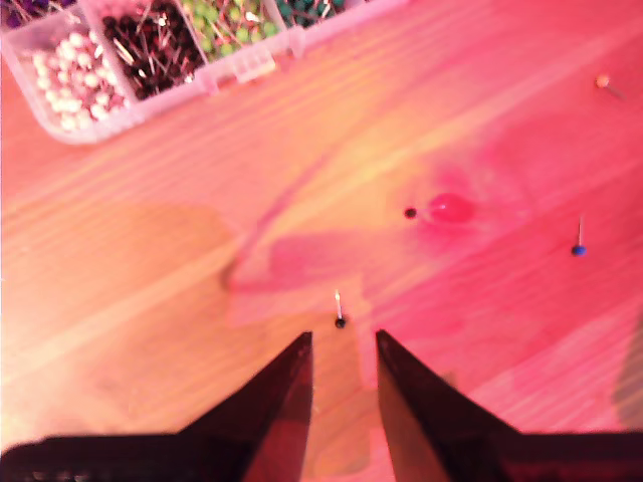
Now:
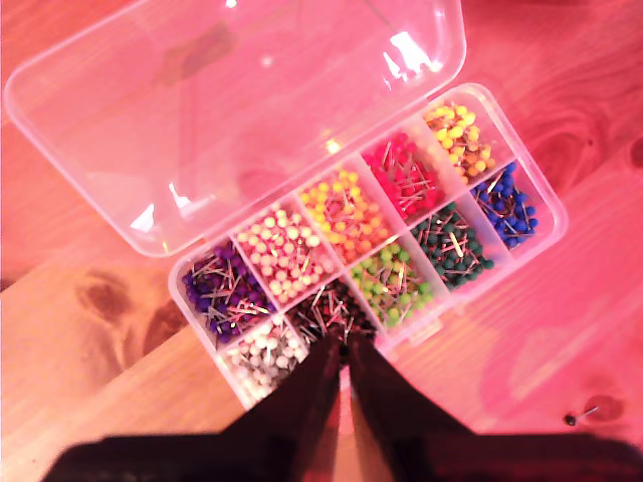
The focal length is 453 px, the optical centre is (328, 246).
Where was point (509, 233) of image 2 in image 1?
out of view
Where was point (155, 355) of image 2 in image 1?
out of view
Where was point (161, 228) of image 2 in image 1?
out of view
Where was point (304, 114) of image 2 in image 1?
out of view
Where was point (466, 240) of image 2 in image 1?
out of view
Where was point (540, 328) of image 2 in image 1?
[397, 111]
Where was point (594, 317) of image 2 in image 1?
[458, 110]
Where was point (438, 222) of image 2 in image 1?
out of view
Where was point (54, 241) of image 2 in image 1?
out of view
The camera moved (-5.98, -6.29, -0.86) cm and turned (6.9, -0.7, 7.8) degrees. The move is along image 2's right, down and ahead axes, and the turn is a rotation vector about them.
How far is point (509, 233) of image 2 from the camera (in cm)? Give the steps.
Match in image 1: out of view, so can't triangulate
Estimated depth ~ 16.3 cm
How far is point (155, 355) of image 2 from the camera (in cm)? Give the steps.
Match in image 1: out of view, so can't triangulate
Estimated depth ~ 15.9 cm
